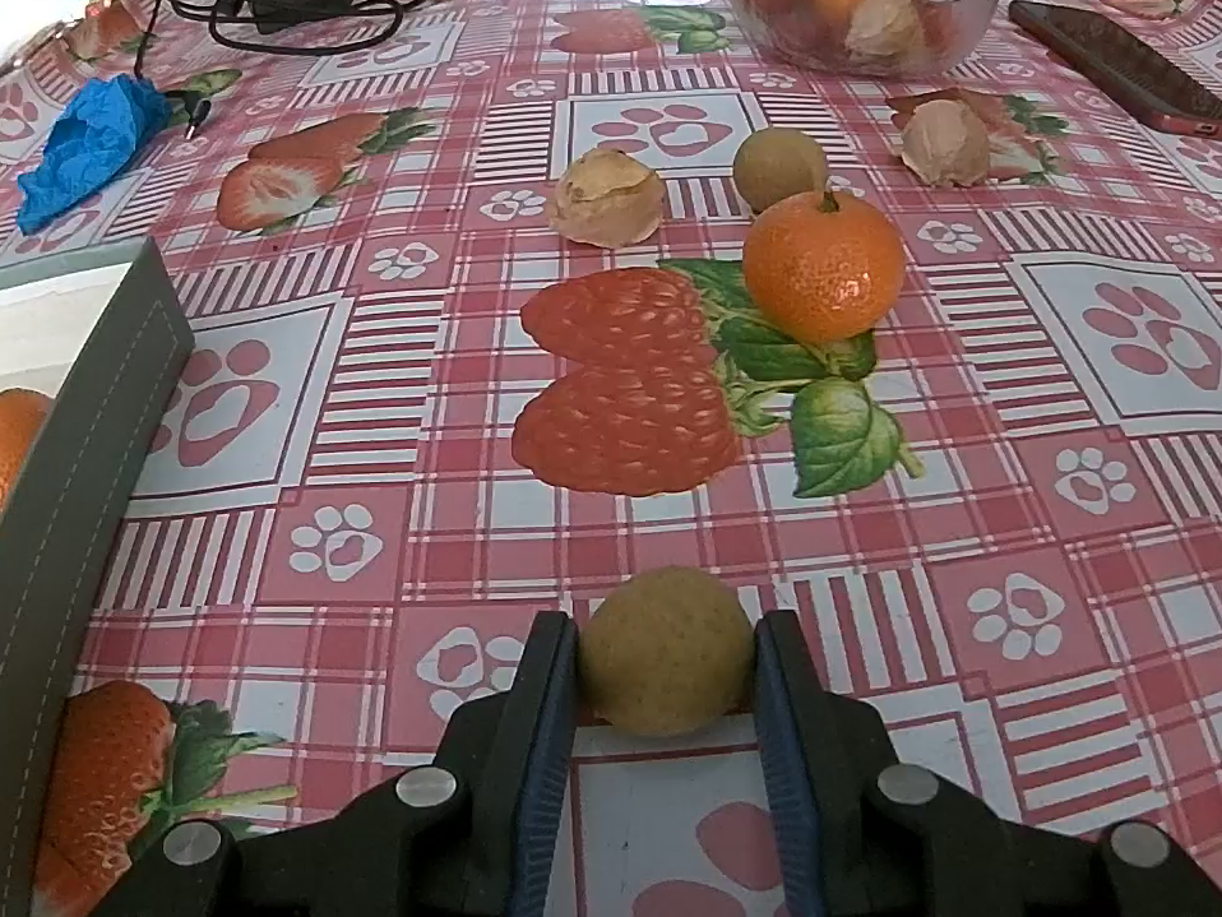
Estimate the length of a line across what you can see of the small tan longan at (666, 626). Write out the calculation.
Physical size ~ 2.5 cm
Opposite edges: (666, 566), (666, 736)
Size in the image = 736 - 566 = 170 px
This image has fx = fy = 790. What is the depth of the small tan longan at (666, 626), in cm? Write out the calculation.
Distance from the camera = focal length * physical size / size in the image = 790 * 2.5 / 170 = 11.6 cm
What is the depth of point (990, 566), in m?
0.14
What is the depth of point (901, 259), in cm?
17.0
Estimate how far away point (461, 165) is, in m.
0.24
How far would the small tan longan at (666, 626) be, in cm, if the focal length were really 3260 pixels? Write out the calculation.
Distance from the camera = focal length * physical size / size in the image = 3260 * 2.5 / 170 = 47.9 cm
